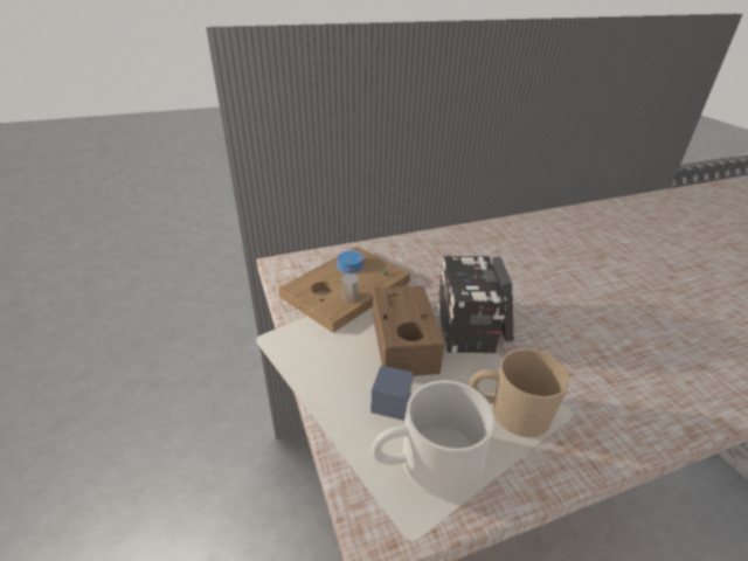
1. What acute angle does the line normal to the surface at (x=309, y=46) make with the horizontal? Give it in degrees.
0 deg
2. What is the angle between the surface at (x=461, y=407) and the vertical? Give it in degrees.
0 deg
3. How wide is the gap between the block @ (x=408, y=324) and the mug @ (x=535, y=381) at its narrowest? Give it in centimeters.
6 cm
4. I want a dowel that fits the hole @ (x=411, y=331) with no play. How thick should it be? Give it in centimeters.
4 cm
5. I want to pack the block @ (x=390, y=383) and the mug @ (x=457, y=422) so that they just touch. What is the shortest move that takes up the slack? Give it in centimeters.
2 cm
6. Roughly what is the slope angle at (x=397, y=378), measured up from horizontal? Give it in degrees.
0 deg
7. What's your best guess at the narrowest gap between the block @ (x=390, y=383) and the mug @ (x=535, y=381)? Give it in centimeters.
7 cm
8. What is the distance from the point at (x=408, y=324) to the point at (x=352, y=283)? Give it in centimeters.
12 cm
